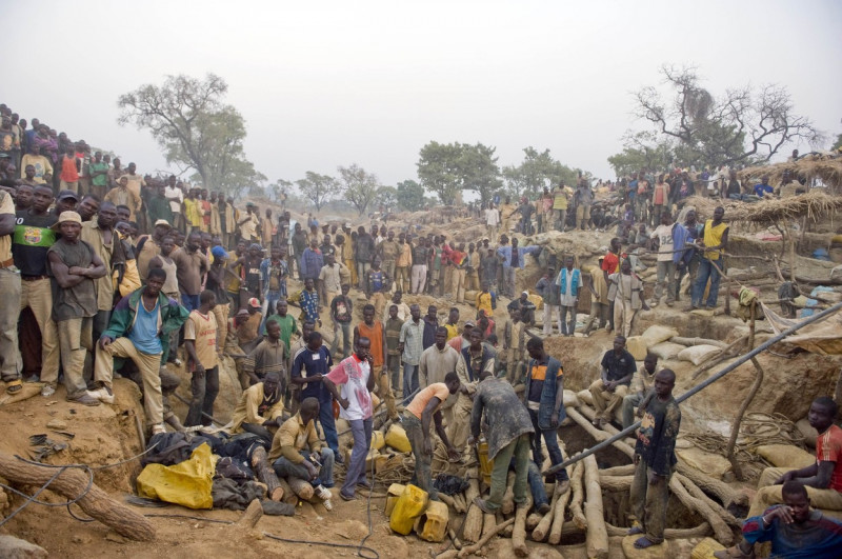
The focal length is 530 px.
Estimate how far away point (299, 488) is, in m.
6.12
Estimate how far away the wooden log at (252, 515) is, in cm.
531.2
